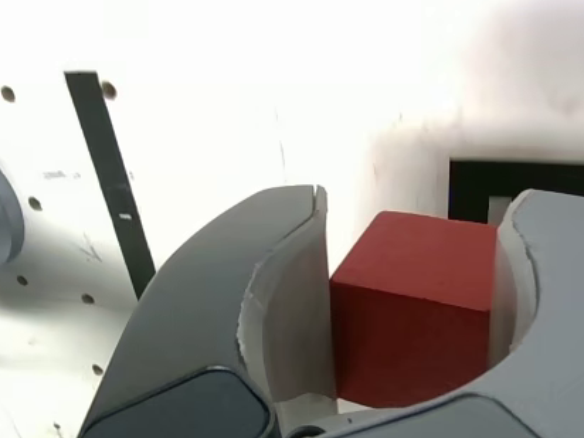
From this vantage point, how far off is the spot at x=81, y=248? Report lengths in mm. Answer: roughly 347 millimeters
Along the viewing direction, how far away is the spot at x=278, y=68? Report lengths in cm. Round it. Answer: roughly 25 centimeters
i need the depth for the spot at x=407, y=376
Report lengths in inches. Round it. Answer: roughly 5 inches
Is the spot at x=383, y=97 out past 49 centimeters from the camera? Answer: no
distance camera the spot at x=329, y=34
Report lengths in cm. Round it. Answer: roughly 23 centimeters
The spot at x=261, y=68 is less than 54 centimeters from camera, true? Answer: yes
